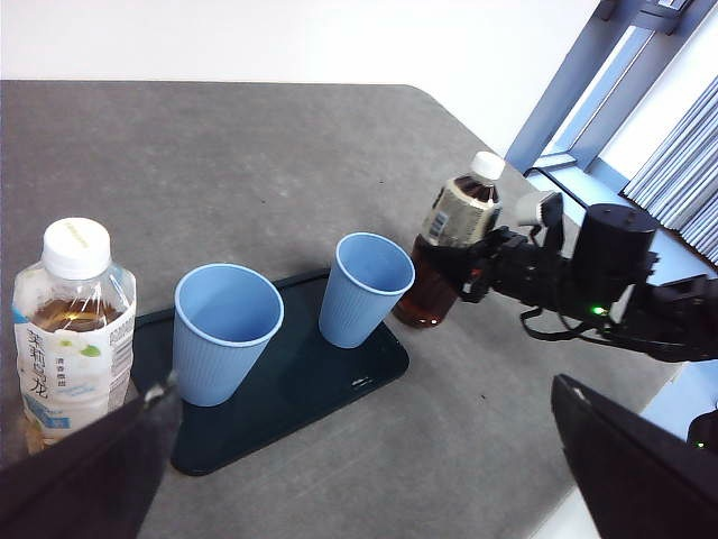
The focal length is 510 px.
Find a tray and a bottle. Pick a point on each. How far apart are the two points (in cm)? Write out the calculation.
Tray: pixel (303, 378), depth ≈ 50.1 cm
Bottle: pixel (465, 210), depth ≈ 49.7 cm
Gap in the image plane ≈ 22.9 cm
Depth gap = 50.1 - 49.7 = 0.4 cm
Distance = √(gap in the image plane² + depth gap²) = √(22.9² + 0.4²) = 22.9 cm
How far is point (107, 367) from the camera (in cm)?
30.1
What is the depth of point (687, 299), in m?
0.435
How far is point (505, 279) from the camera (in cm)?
50.5
